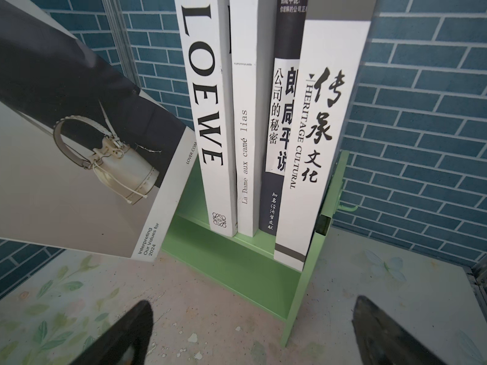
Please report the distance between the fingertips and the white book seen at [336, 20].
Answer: Around 0.171 m to the white book seen at [336, 20].
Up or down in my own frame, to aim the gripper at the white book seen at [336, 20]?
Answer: In gripper coordinates, pointing straight at the white book seen at [336, 20] requires the gripper to move up.
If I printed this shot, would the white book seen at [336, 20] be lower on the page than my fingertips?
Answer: No.
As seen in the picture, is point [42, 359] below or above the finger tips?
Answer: In the picture, point [42, 359] is below the finger tips.
